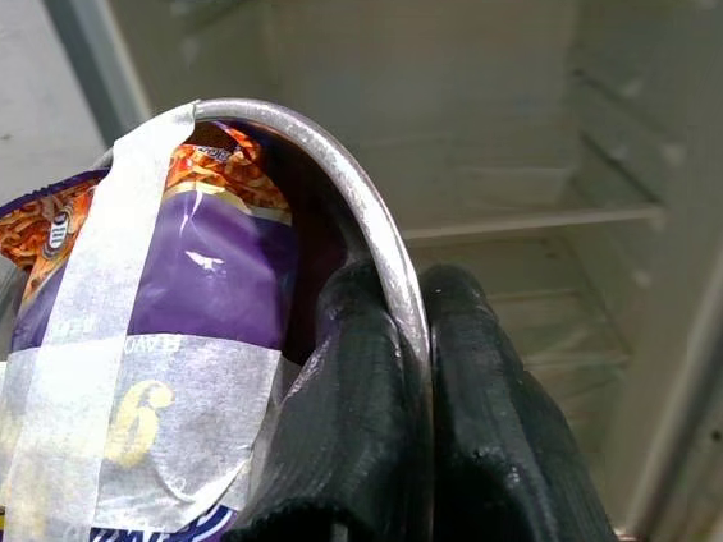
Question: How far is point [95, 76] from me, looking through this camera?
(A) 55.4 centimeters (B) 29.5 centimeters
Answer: B

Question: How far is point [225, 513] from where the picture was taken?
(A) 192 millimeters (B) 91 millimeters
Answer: B

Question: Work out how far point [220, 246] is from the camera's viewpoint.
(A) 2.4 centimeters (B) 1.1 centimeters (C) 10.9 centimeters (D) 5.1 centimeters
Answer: C

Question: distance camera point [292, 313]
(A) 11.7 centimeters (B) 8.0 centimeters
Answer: A

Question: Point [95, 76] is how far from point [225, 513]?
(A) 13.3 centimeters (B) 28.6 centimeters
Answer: B

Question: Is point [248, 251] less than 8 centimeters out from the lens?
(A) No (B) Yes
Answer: A

